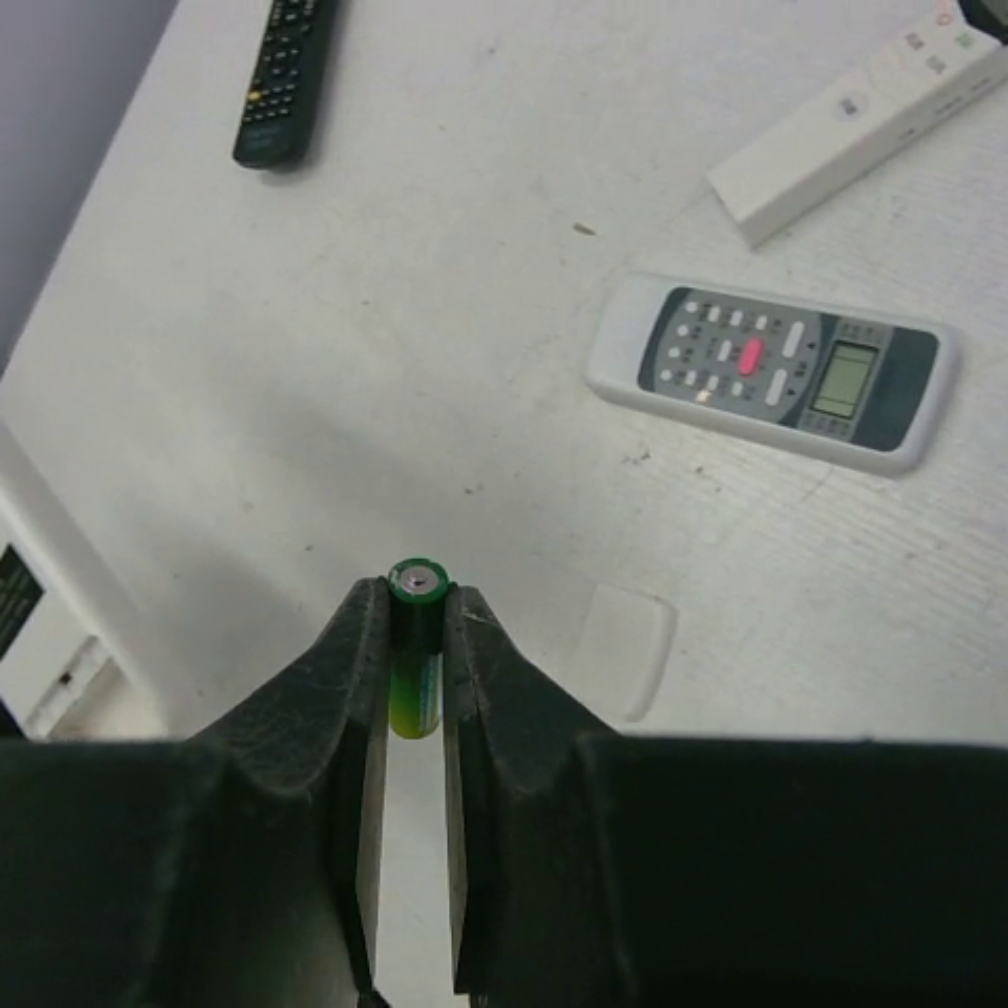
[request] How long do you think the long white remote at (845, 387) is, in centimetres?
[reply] Somewhere around 13.1 centimetres.
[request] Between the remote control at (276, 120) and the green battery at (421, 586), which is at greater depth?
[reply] The remote control is deeper.
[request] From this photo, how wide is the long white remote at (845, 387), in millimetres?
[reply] Best guess: 53 millimetres.
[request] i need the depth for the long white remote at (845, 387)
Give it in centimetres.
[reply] The long white remote at (845, 387) sits about 29.5 centimetres away.
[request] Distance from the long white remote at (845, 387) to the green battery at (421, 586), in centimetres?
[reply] 22.6 centimetres
